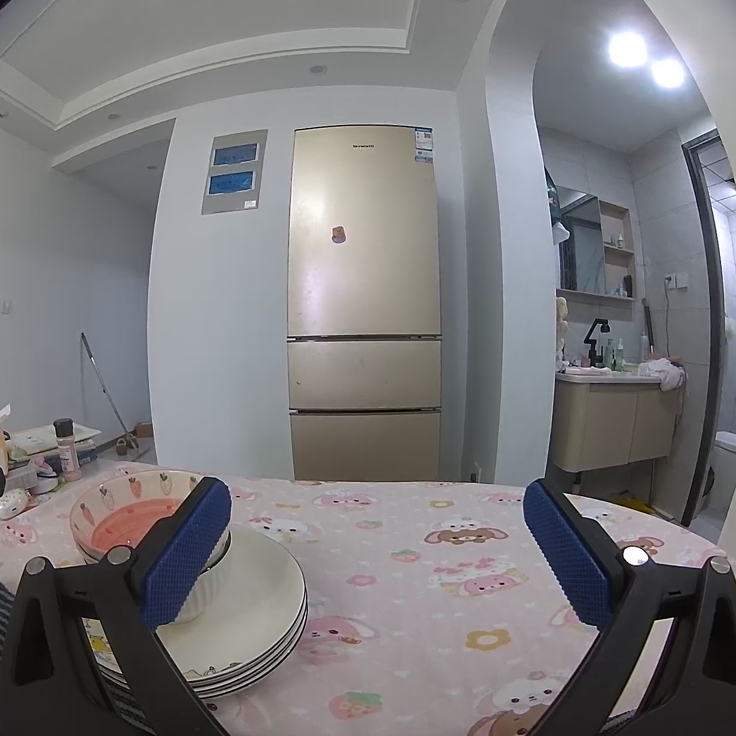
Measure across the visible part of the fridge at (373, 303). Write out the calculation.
True span ≈ 50.0 cm
Endpoints: (288, 303), (439, 303)
Span in the image = 439 − 288 = 151 px
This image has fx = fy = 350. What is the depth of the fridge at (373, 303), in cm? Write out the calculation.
Distance = focal length × true span ÷ span in the image = 350 × 50.0 ÷ 151 = 115.9 cm
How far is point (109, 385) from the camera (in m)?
2.509
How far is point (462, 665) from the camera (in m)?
0.182
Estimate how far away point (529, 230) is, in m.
1.195
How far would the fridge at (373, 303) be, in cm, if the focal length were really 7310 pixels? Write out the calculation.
Distance = focal length × true span ÷ span in the image = 7310 × 50.0 ÷ 151 = 2420.5 cm
